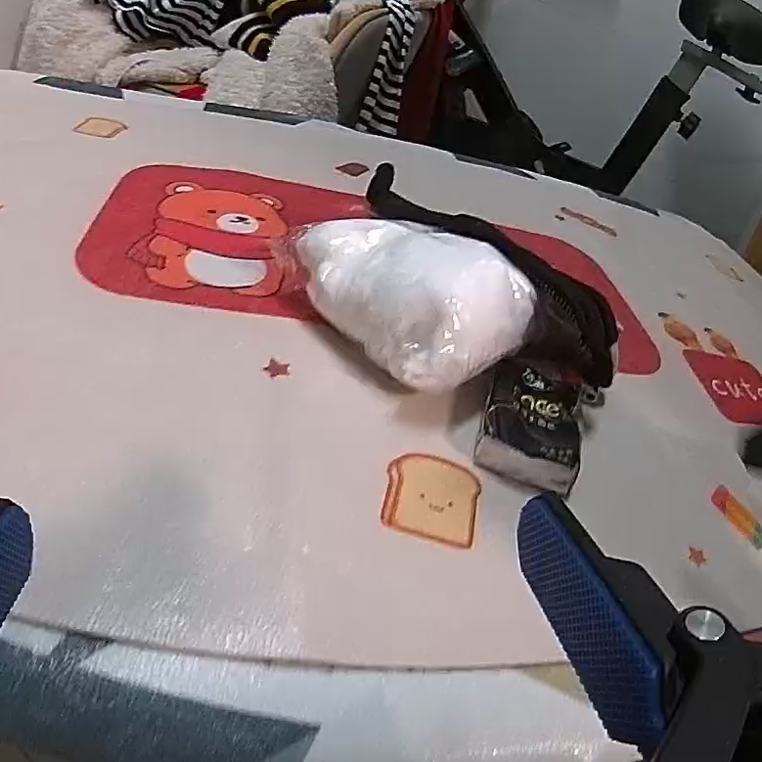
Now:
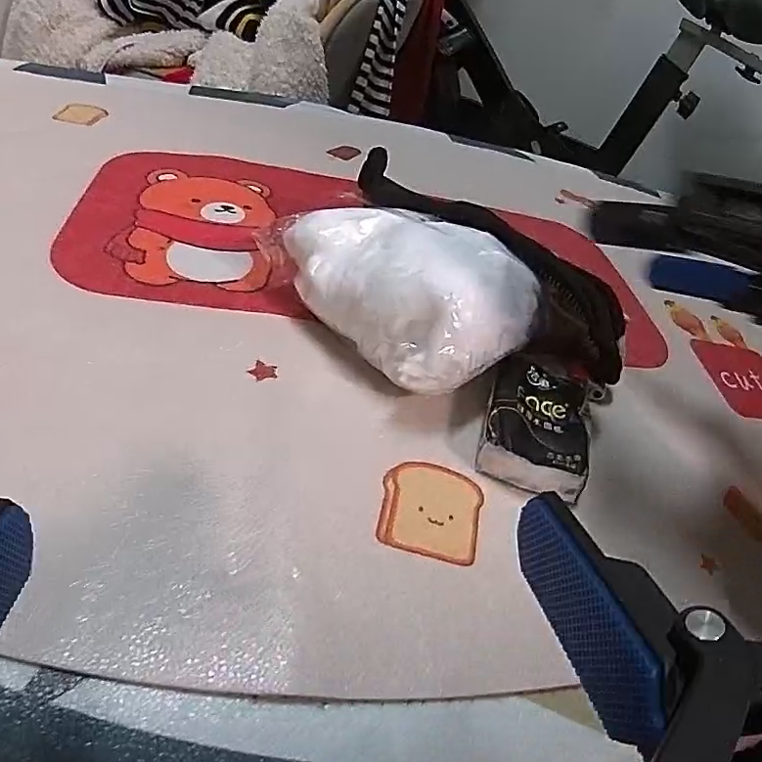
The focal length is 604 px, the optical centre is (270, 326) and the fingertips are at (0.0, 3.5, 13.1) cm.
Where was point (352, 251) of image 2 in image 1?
[360, 259]
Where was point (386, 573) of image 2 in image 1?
[390, 553]
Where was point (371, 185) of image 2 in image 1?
[378, 199]
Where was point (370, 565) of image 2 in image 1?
[374, 545]
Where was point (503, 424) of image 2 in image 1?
[499, 420]
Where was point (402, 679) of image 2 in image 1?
[405, 649]
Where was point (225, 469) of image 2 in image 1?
[238, 456]
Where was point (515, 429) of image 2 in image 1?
[511, 424]
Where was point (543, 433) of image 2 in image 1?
[537, 430]
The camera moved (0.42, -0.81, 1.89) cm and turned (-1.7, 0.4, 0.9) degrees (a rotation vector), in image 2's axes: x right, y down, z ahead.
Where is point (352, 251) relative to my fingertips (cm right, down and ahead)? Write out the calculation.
Same point in image 1: (360, 259)
Lens distortion: small
With the camera's turn undone = (360, 259) rotated by (1.7, -0.4, -0.9) degrees = (355, 239)
Disparity in y = 239 − 251 = -12 px
Pixels from centre = 239 − 326 = -87 px
Depth = (focal length × move down − pixels from centre × move ahead) / disparity = (604 × (-0.81) − (-87) × 1.89) / (-12) = (-489.24 − (-164.43)) / (-12) = -324.81 / (-12) = 27.1 cm
Right of the camera = (x − centre x) × depth / focal length = (352 − 270) × 27.1 / 604 = 3.7 cm
Down from the camera = (y − centre y) × depth / focal length = (251 − 326) × 27.1 / 604 = -3.4 cm
From the fingertips = (right, down, depth) − fingertips = (3.7, -3.4, 27.1) − (0.0, 3.5, 13.1) = (3.7, -6.9, 14.0) cm
If I closed now, would that point be between the fingertips? no
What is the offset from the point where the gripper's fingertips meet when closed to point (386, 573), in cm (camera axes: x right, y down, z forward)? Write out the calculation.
Same point in image 1: (390, 553)
Lens distortion: too large to triangulate
Depth ≈ 19.0 cm
Right of the camera ≈ 4.0 cm
Down from the camera ≈ 8.4 cm
From the fingertips = (right, down, depth) − fingertips = (4.0, 8.4, 19.0) − (0.0, 3.5, 13.1) = (4.0, 4.9, 5.9) cm
If I closed now, would that point be between the fingertips? no
